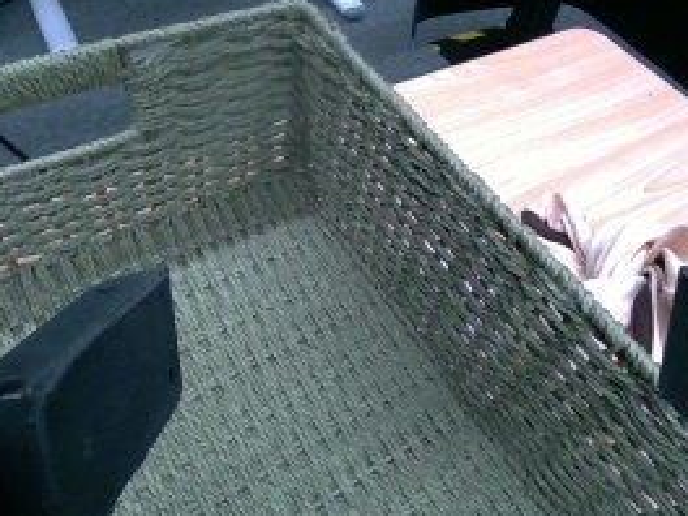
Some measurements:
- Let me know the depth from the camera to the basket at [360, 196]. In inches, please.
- ~11.7in
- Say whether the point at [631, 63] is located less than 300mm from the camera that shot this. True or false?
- false
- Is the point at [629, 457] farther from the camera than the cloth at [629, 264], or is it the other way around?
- the cloth at [629, 264]
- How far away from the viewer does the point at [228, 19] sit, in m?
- ~0.263m
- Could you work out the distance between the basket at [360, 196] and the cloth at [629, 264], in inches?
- ~5.4in
